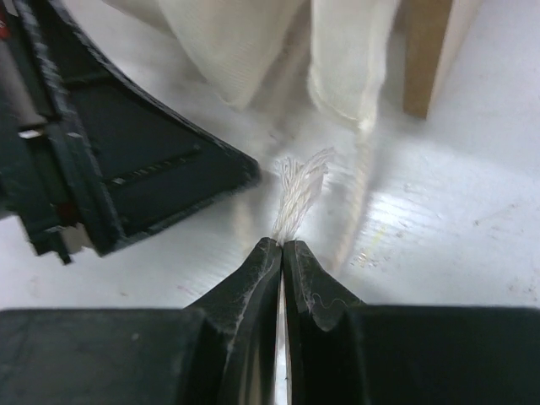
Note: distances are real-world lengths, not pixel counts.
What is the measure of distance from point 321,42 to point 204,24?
0.041 metres

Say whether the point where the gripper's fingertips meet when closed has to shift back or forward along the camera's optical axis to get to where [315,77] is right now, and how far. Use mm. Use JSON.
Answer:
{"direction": "back", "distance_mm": 41}

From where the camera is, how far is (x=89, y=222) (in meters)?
0.129

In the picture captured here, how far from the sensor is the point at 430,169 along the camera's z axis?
0.180 metres

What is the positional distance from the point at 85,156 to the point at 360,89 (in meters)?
0.094

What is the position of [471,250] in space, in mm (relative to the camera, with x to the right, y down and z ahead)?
(96, 23, 170)

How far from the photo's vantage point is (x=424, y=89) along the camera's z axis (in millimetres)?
145

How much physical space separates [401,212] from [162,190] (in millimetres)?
115

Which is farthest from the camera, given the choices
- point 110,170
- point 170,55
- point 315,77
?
point 170,55

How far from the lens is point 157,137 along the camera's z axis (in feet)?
0.511

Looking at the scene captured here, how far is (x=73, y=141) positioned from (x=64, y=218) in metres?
0.026

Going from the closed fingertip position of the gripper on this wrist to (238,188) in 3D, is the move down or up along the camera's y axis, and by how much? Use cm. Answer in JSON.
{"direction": "up", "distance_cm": 2.5}

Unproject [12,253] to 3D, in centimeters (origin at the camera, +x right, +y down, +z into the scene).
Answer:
(-18.0, 3.6, 26.3)

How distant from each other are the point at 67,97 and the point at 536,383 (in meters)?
0.147

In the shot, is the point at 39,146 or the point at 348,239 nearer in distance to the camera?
the point at 39,146

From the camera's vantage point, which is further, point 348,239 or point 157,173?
point 348,239

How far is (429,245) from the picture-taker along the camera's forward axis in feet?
0.577

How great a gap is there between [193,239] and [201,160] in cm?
6.6

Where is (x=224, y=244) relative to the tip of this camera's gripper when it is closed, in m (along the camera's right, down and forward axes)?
(-0.031, 0.006, 0.062)

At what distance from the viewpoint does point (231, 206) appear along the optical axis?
21.3 cm

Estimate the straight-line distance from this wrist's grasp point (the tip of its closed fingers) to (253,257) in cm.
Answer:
3.3

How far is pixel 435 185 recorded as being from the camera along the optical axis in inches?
7.03

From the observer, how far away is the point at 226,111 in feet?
0.728

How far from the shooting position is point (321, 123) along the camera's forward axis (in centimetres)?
20.2

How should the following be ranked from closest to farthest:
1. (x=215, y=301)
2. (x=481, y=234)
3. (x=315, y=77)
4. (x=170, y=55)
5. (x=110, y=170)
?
(x=215, y=301), (x=315, y=77), (x=110, y=170), (x=481, y=234), (x=170, y=55)

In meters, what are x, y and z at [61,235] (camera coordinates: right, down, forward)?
(-0.069, 0.011, 0.124)

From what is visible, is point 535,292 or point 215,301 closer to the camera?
point 215,301
